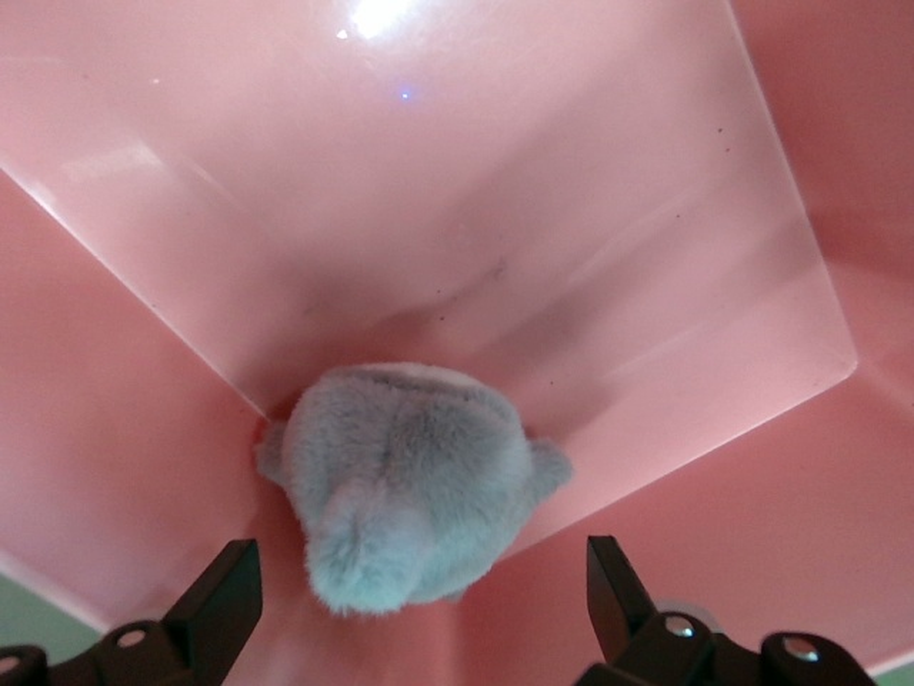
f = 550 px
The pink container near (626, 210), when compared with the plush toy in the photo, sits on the right.
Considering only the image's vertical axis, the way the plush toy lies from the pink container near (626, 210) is down.
